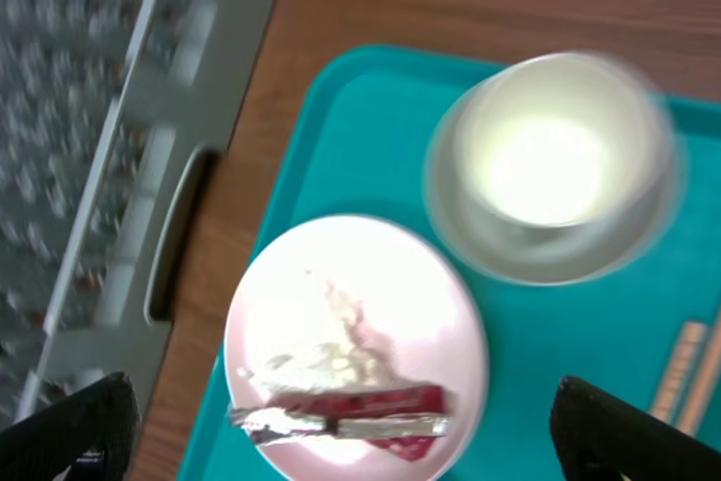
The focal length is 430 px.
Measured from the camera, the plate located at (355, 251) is thirty centimetres away.
